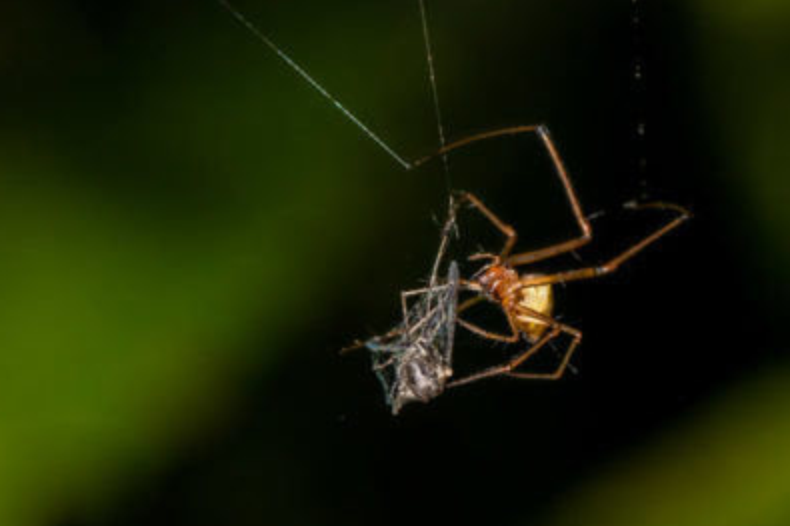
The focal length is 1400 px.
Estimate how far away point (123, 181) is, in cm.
5.3
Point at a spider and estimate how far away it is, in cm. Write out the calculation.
Pixel: (531, 285)
Edge pixels: (507, 375), (551, 135)
Size in pixels = √((551 - 507)² + (375 - 135)²) = 244 px
Actual size ≈ 1.1 cm
Distance from the camera = focal length × actual size / size in pixels = 1400 × 1.1 / 244 = 6.3 cm
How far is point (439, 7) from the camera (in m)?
0.06
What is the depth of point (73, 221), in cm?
5.2
